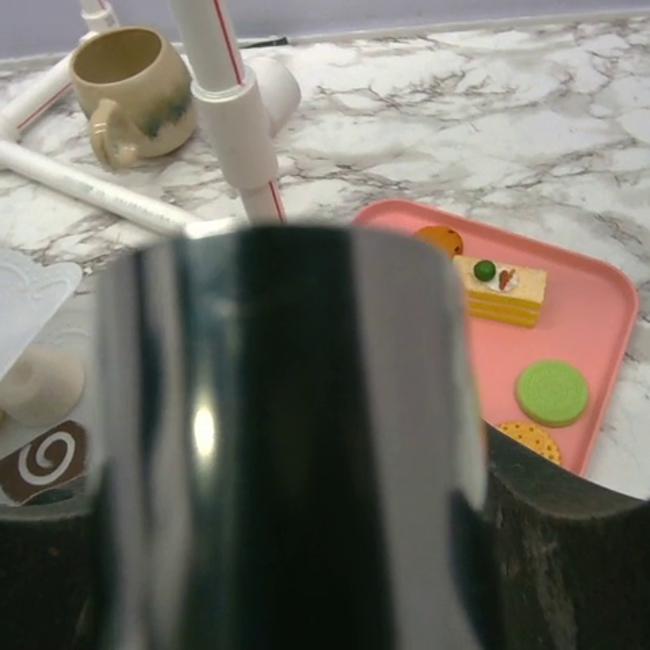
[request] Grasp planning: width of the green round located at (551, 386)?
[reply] 4.5 centimetres
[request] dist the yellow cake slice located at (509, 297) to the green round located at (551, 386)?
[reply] 6.4 centimetres
